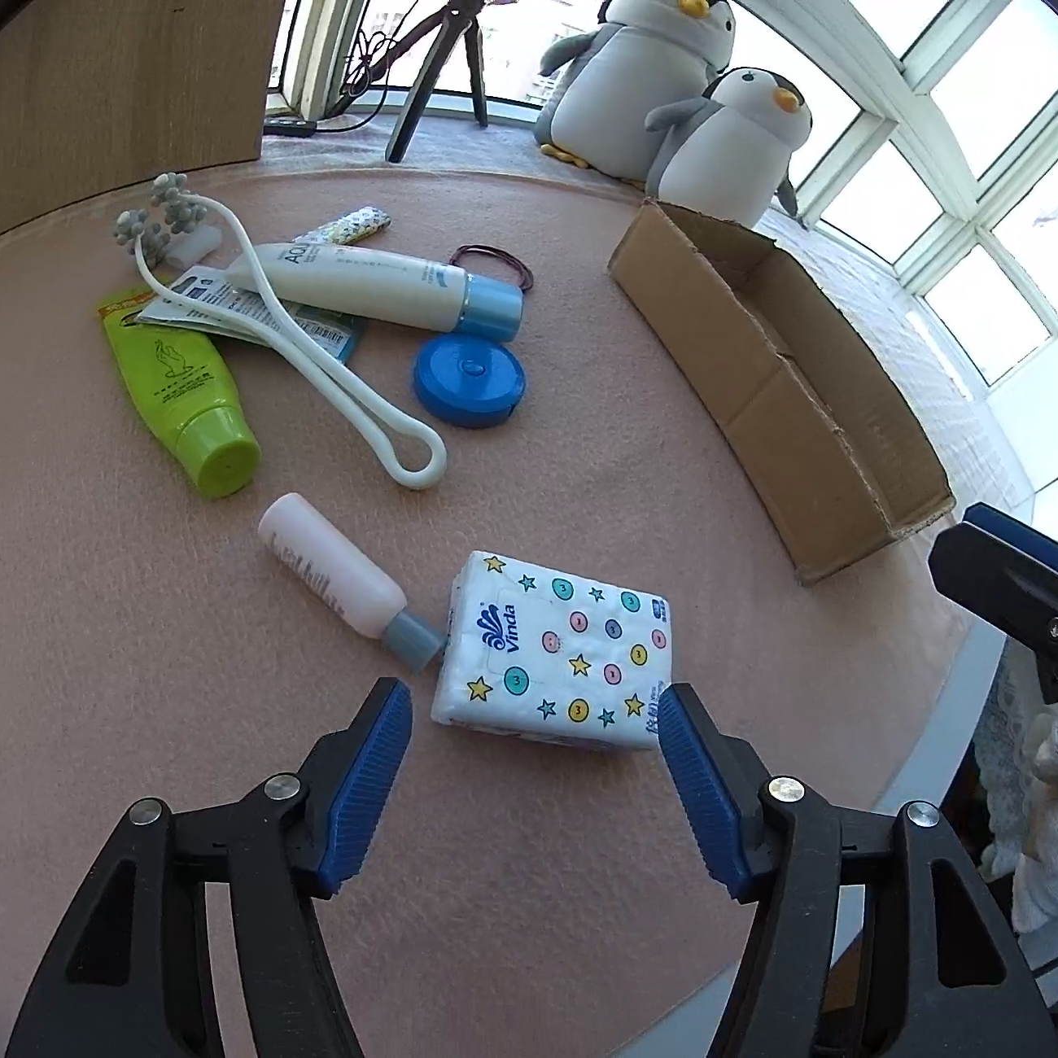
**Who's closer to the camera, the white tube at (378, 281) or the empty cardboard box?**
The white tube sits closer.

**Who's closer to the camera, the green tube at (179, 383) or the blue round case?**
The green tube sits closer.

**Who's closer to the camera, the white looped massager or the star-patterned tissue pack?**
The star-patterned tissue pack sits closer.

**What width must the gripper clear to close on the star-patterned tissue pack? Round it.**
roughly 5 cm

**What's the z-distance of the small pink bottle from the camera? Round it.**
Looks like 15 cm.

